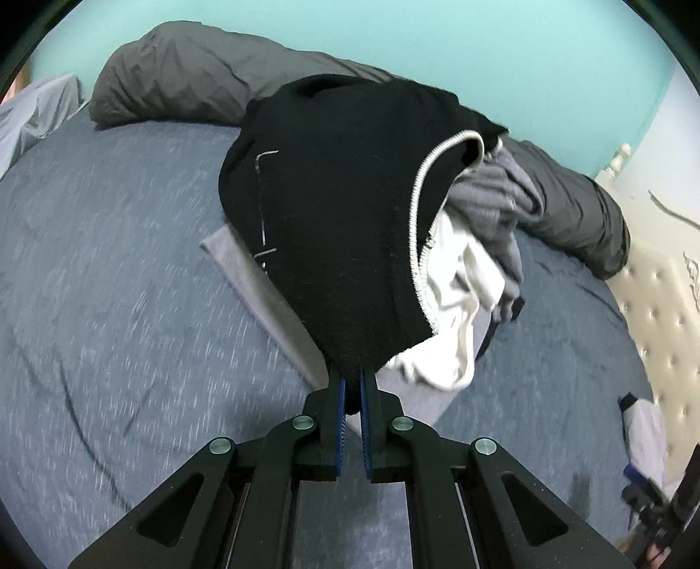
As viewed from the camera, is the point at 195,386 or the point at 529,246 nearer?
the point at 195,386

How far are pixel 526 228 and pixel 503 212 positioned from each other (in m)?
0.53

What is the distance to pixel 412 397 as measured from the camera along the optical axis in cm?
23.5

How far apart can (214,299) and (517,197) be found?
1.092 feet

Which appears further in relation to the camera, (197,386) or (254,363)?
(254,363)

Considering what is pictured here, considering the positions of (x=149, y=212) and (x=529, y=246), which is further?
(x=529, y=246)

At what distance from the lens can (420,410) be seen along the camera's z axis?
22.3cm

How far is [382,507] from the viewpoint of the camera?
0.588ft

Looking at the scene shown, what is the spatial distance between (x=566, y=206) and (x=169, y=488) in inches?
37.84

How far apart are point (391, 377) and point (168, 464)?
213 millimetres

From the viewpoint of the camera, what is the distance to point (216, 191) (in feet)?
1.07

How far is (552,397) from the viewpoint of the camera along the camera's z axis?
0.33 m

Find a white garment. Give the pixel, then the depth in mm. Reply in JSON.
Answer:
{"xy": [451, 324], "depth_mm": 273}

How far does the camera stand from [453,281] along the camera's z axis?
0.951 feet

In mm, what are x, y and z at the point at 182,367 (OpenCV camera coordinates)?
(-143, 59, 190)

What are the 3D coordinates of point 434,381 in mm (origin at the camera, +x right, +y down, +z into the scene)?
(79, 79, 243)

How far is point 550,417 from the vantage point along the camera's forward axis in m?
0.30

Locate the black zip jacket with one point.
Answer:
[333,210]

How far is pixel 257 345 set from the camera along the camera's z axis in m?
0.23
